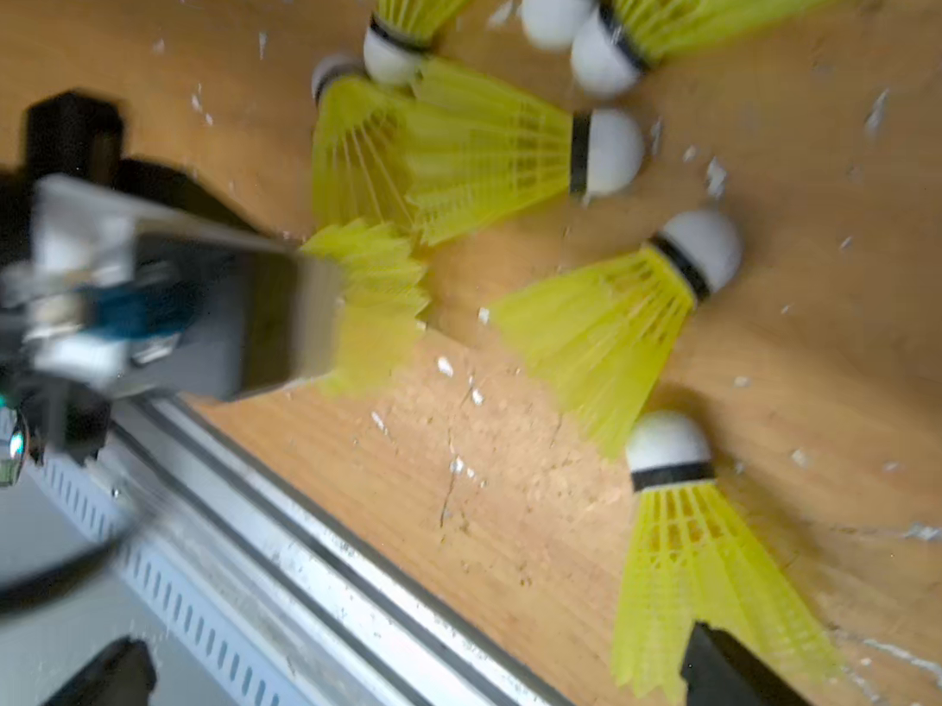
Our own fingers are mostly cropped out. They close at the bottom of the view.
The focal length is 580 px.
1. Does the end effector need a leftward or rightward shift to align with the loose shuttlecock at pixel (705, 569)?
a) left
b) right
b
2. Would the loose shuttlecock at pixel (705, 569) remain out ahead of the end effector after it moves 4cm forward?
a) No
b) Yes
b
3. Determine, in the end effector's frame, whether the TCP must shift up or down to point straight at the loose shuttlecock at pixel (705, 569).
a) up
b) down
b
